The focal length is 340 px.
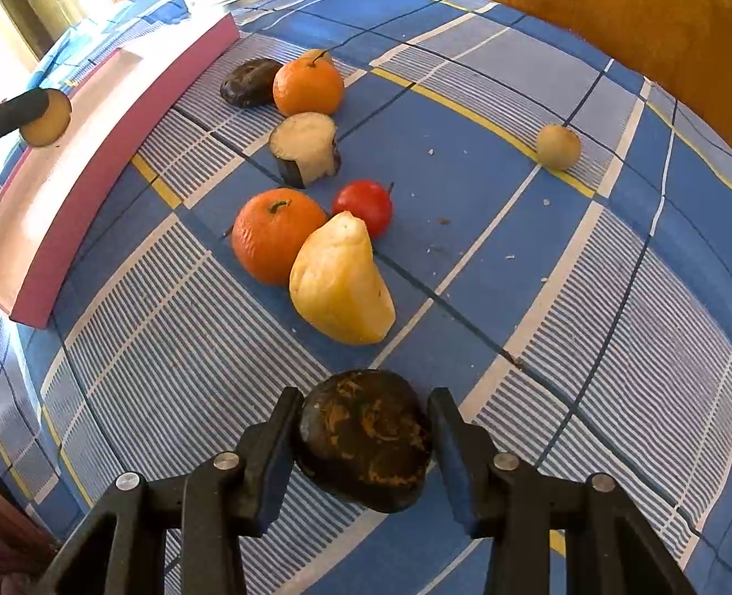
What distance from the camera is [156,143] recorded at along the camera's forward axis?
7.49 inches

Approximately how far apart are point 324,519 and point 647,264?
0.656ft

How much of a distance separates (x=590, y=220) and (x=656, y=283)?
2.03 inches

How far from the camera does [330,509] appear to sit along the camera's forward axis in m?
0.112

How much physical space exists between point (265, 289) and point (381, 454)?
8.9cm

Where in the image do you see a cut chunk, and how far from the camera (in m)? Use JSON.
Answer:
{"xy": [305, 142], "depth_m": 0.148}

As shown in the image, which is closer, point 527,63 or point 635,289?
point 635,289

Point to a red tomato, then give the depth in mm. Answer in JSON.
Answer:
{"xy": [362, 206], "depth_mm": 136}

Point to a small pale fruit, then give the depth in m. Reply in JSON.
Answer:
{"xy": [557, 148], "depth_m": 0.149}

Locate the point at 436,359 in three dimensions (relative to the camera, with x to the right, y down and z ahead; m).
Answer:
(0.028, 0.024, 0.132)

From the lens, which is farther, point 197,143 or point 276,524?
point 197,143

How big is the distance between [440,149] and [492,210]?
0.150ft

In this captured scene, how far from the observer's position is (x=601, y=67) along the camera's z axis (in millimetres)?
196

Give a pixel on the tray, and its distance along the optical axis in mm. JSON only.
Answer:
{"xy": [94, 161], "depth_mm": 152}

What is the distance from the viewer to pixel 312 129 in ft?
0.491

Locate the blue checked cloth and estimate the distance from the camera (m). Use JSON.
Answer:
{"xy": [621, 306], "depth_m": 0.132}

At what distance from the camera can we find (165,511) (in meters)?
0.059

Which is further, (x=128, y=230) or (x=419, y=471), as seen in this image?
(x=128, y=230)

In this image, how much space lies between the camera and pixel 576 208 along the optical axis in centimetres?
15.3

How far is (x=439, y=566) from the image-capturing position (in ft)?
0.329

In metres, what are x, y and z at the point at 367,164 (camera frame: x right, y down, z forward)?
(0.001, -0.069, 0.169)

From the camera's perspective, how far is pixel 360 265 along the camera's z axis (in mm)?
104

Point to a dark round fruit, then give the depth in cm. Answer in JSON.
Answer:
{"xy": [366, 436], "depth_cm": 9.2}
